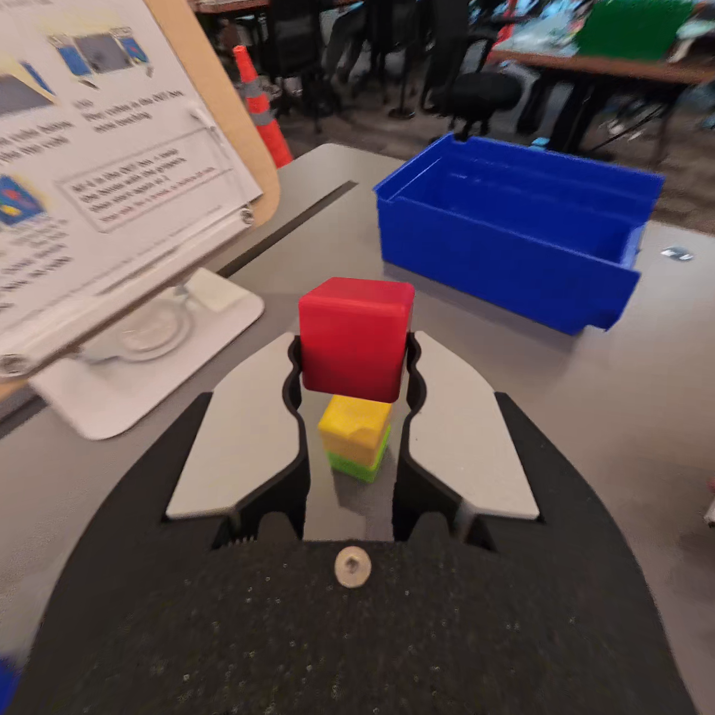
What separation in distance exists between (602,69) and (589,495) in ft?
5.544

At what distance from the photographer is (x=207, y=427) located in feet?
0.261

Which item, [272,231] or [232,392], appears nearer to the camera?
[232,392]

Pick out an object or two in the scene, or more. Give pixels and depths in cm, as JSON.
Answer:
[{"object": "blue bin", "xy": [504, 247], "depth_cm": 31.3}, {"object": "green cube", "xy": [356, 466], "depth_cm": 23.6}, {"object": "yellow cube", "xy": [354, 427], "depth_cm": 20.1}, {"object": "red cube", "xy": [354, 309], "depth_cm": 10.7}, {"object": "white stand", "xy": [154, 340], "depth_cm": 34.3}]

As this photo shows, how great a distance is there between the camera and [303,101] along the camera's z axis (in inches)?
109.41

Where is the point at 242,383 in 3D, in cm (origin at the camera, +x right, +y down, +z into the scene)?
(-3.6, 0.8, 9.5)

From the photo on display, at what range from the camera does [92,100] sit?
0.670 feet

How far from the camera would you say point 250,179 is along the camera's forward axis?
28.5 centimetres

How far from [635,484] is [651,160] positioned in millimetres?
3064

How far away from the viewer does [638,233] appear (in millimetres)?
380

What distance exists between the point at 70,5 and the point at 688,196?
289.9 centimetres

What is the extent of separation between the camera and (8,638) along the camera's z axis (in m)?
0.203

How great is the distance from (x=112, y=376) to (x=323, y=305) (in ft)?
1.093

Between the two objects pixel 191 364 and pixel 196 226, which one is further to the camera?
pixel 191 364

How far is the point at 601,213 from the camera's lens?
406 millimetres

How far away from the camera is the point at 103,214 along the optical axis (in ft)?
0.688

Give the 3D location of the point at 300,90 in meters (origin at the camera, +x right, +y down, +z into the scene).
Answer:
(-0.579, -2.677, 3.007)

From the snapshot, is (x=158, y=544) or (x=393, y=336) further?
(x=393, y=336)
